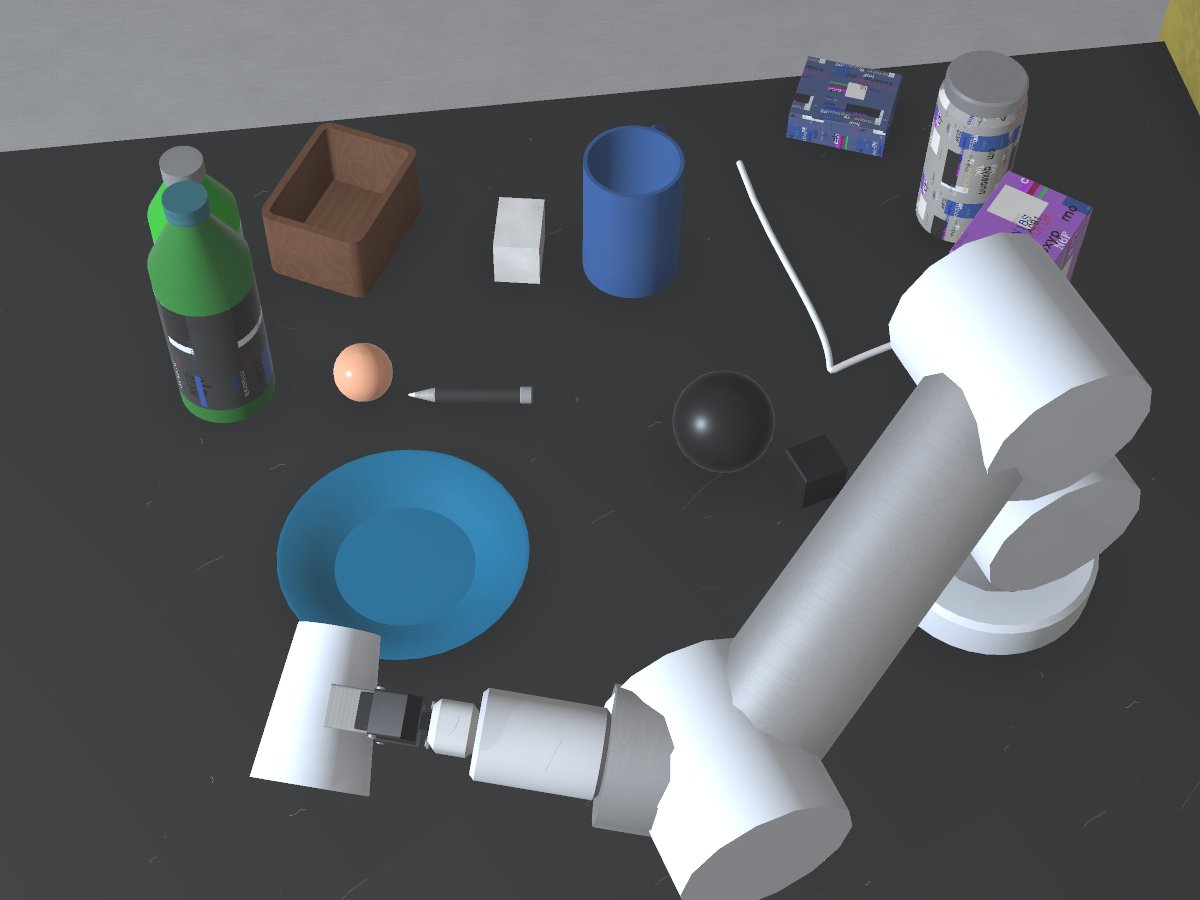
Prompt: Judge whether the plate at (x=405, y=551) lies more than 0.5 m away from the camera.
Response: yes

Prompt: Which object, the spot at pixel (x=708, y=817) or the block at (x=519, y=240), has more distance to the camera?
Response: the block at (x=519, y=240)

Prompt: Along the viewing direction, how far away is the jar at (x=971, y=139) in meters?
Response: about 1.42 m

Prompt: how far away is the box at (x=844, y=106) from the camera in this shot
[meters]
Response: about 1.57 m

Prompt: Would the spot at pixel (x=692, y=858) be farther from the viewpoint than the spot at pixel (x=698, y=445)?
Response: no

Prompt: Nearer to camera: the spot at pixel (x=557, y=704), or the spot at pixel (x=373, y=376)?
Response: the spot at pixel (x=557, y=704)

